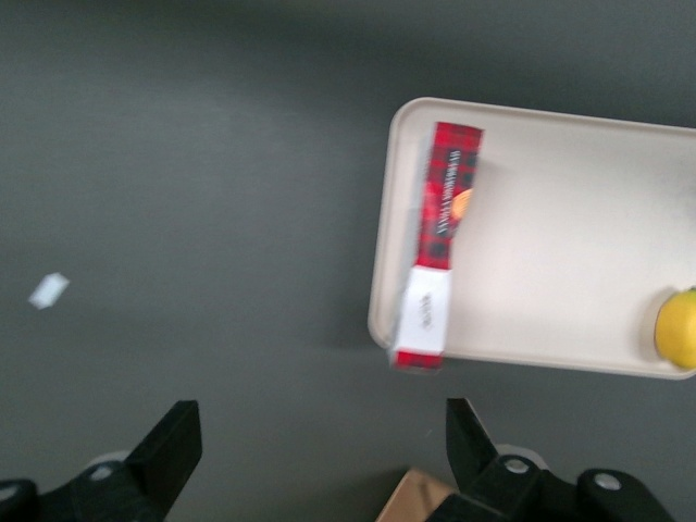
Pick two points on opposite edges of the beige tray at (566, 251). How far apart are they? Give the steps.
Real span ≈ 27.1 cm
Edges: (529, 363), (554, 113)
Span in the image = √((554 - 529)² + (363 - 113)²) = 251 px
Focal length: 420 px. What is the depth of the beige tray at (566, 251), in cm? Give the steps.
Depth = focal length × real span / span in the image = 420 × 27.1 / 251 = 45.3 cm
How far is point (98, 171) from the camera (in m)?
0.44
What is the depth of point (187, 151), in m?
0.44
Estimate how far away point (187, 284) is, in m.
0.46
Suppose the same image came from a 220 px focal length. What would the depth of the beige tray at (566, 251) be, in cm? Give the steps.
Depth = focal length × real span / span in the image = 220 × 27.1 / 251 = 23.8 cm
